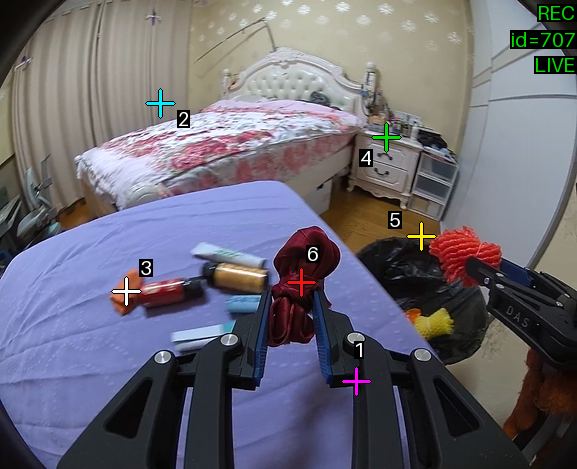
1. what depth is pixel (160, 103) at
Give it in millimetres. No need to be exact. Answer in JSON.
{"answer_mm": 2077}
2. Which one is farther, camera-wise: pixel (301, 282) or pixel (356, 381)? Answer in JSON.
{"answer": "pixel (301, 282)"}
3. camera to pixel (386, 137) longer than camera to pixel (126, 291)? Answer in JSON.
{"answer": true}
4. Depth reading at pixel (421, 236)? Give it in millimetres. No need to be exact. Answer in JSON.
{"answer_mm": 1395}
